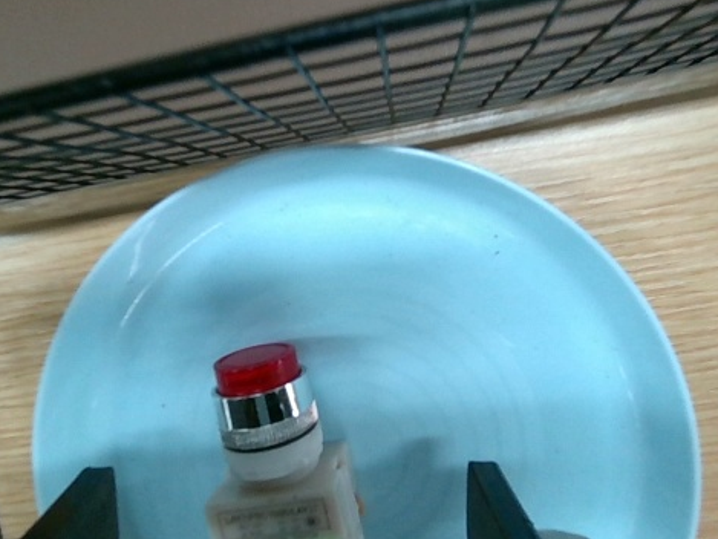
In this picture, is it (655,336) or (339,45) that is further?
(655,336)

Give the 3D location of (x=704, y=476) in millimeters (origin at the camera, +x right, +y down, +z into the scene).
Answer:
(103, 62, 183)

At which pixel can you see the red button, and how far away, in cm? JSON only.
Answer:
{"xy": [274, 469], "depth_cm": 15.7}

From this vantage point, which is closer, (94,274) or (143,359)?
(94,274)

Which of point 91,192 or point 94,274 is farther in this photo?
point 91,192

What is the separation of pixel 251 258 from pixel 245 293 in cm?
1.1

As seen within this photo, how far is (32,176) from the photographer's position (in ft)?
0.493

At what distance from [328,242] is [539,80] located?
72 mm

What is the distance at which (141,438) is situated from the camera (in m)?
0.186

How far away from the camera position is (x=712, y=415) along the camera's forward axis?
0.591 feet

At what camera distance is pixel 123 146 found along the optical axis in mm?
133

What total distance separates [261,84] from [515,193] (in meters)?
0.083

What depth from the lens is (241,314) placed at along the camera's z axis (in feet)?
0.593

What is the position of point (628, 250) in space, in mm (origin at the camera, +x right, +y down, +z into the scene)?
(78, -6, 175)

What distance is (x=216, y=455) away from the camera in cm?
18.7

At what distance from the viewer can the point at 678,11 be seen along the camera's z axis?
10.5 centimetres

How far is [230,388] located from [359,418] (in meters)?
0.045

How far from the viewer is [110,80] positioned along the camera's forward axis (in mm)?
84

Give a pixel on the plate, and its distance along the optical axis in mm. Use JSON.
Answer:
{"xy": [496, 339], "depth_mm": 177}
